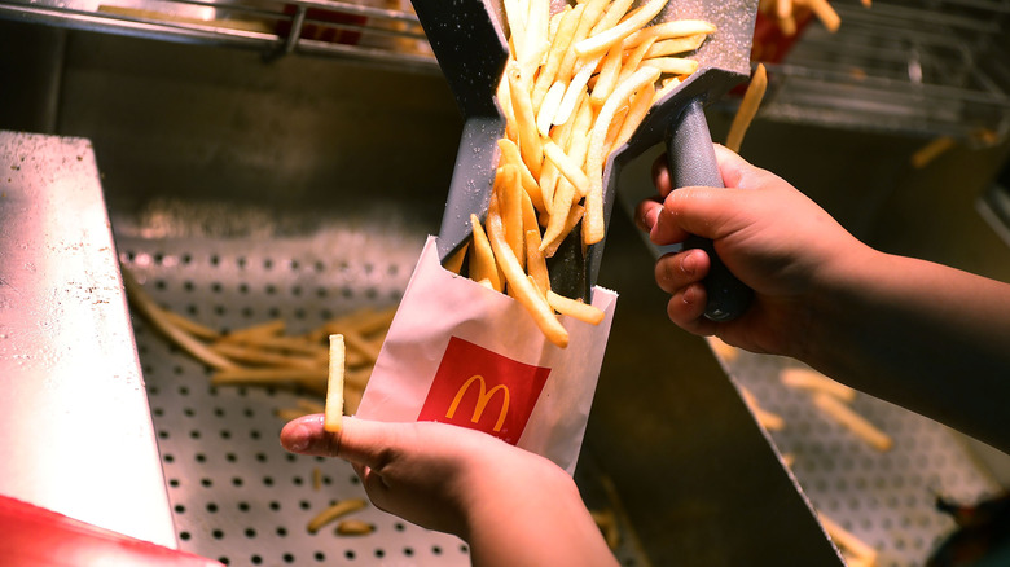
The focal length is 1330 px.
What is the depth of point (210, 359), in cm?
77.4
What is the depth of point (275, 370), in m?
0.77
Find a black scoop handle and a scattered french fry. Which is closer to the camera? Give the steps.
Black scoop handle: pixel (703, 174), depth ≈ 62.2 cm
Scattered french fry: pixel (171, 326), depth ≈ 78.1 cm
Comparison: 62.2 < 78.1
Closer: black scoop handle
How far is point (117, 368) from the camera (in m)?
0.55
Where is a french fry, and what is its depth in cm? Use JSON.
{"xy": [601, 152], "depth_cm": 60.3}
